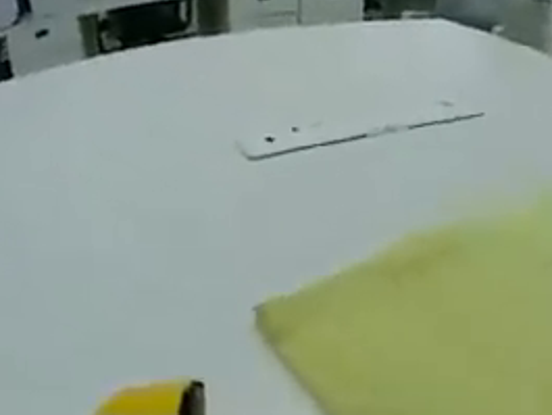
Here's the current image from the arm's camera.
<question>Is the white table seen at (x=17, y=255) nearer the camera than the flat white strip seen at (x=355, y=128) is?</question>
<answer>Yep</answer>
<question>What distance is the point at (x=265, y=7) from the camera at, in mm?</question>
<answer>2214 mm</answer>
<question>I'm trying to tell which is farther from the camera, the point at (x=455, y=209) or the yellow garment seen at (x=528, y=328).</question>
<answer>The point at (x=455, y=209)</answer>
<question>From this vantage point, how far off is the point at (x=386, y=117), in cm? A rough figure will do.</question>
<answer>48 cm</answer>
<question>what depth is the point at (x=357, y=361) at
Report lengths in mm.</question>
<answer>213 mm</answer>
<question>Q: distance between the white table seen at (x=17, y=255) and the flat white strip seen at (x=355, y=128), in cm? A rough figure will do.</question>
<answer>35 cm</answer>
